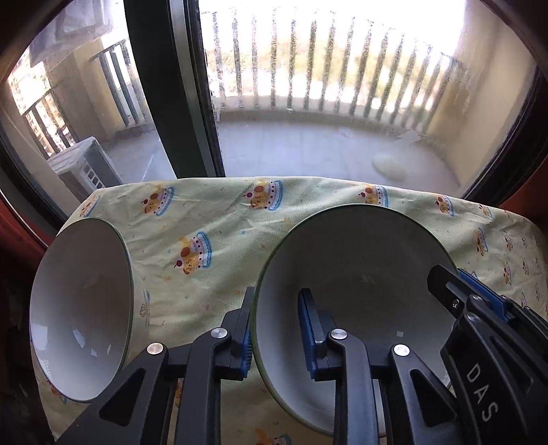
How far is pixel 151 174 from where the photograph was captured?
1.258m

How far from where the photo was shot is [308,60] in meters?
0.245

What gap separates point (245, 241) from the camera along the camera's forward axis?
0.176 metres

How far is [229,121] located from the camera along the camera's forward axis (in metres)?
0.351

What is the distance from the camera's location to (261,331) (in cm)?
8.5

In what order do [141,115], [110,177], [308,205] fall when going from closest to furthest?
[308,205], [110,177], [141,115]

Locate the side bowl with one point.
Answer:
(79, 301)

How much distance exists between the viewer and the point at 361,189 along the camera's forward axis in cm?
20.8

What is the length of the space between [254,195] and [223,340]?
151 millimetres

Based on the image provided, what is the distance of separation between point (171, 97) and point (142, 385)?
33.2cm

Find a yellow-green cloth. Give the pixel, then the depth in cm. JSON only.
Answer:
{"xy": [212, 219], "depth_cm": 18.9}

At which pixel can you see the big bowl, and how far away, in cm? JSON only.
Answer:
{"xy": [360, 274], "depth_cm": 12.9}

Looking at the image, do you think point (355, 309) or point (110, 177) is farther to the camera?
point (110, 177)

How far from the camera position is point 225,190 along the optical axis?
0.204 m

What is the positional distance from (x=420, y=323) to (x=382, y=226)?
0.070 m

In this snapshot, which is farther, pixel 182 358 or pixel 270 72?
pixel 270 72

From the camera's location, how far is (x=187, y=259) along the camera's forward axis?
169 mm

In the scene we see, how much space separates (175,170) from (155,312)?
301 millimetres

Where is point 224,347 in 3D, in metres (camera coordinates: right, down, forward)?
(-0.020, 0.042, 0.074)

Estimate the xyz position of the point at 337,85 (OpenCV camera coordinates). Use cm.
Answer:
(10.6, -26.5, 28.2)
